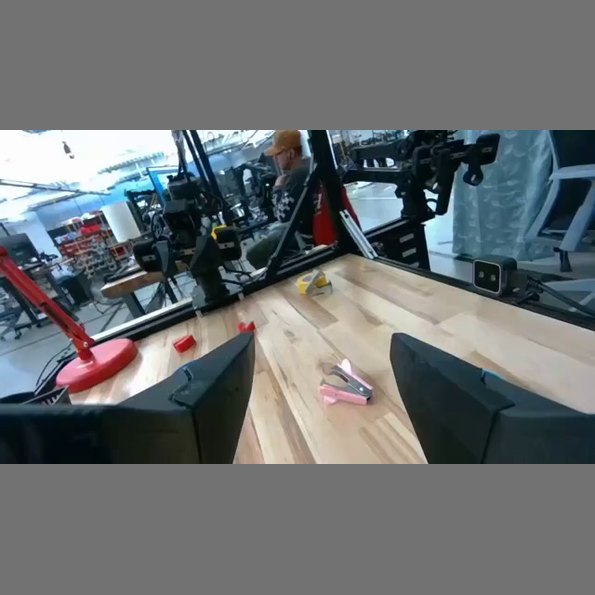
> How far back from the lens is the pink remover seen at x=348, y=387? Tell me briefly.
It's roughly 0.33 m from the lens.
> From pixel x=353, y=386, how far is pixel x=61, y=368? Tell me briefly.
Best guess: 0.70 m.
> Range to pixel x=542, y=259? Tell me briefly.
I'd say 1.77 m.
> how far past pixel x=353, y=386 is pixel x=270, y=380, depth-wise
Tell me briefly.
I'd say 0.08 m.
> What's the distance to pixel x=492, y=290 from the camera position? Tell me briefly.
It's about 0.42 m away.
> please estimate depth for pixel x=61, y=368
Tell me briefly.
Roughly 0.68 m.
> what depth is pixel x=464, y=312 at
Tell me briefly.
Somewhere near 0.42 m.
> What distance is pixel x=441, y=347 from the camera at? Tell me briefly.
0.36 m.
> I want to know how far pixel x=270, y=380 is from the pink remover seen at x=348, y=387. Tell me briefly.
It's about 0.13 m.
